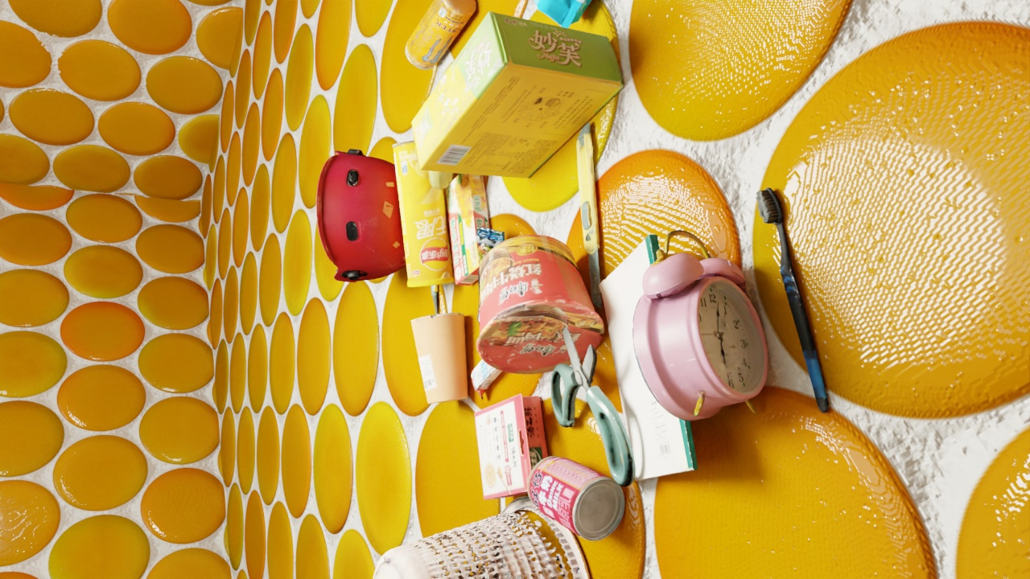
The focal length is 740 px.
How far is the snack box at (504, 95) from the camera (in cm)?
84.0
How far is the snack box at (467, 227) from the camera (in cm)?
105.5
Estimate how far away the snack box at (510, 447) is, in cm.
90.7
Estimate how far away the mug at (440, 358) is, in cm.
106.3
